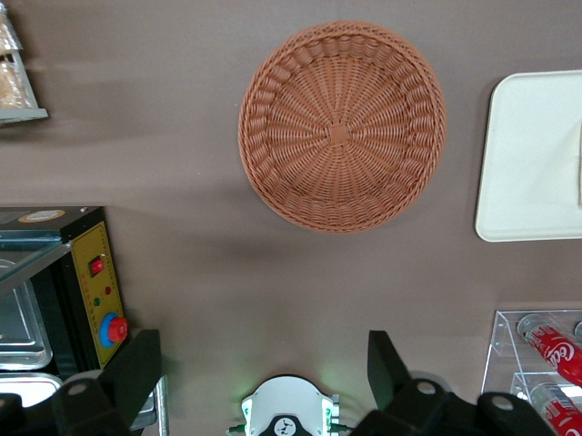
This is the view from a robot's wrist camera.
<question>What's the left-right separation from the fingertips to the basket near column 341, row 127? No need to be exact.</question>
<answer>right by 88 mm</answer>
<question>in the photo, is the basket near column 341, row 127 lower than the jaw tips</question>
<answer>no</answer>
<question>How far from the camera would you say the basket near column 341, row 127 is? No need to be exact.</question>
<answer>approx. 537 mm</answer>
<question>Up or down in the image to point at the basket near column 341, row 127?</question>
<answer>up</answer>
